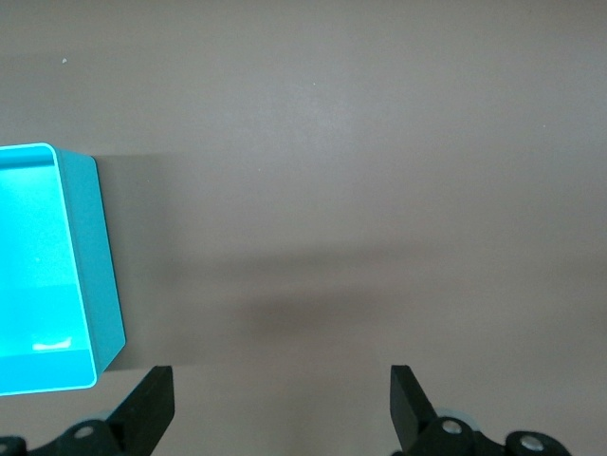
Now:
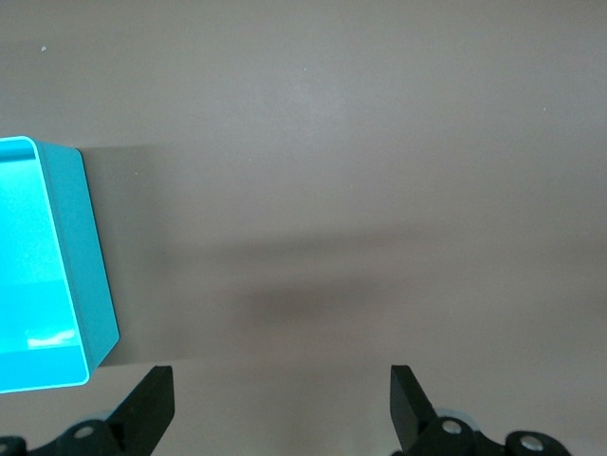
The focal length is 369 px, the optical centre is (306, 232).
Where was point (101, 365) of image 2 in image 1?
[107, 369]
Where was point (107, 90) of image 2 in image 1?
[123, 101]
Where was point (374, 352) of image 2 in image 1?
[377, 362]
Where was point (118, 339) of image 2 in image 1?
[124, 344]
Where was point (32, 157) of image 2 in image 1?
[51, 163]
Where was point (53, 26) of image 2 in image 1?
[74, 39]
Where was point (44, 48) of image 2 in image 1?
[64, 60]
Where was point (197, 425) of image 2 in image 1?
[200, 431]
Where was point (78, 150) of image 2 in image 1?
[93, 158]
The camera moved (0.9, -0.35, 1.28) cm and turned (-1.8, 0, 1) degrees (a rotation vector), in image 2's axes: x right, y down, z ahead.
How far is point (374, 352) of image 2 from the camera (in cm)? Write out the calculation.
Match in image 1: (377, 362)
Lens distortion: small
With the camera's turn undone = (377, 362) rotated by (1.8, 0, -1) degrees = (378, 348)
Parallax in x = 378 − 374 = 4 px, too small to triangulate
Estimated depth ≈ 58.6 cm
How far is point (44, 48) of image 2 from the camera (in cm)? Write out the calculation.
Match in image 1: (64, 60)
Lens distortion: small
With the camera's turn undone = (64, 60) rotated by (1.8, 0, -1) degrees = (57, 50)
Parallax in x = 57 − 44 = 13 px
Pixels from centre = 57 − 306 = -249 px
Depth = (focal length × move right − pixels from centre × move ahead) / parallax = (369 × 0.9 − (-249) × 1.28) / 13 = (332.1 − (-318.72)) / 13 = 650.82 / 13 = 50.1 cm
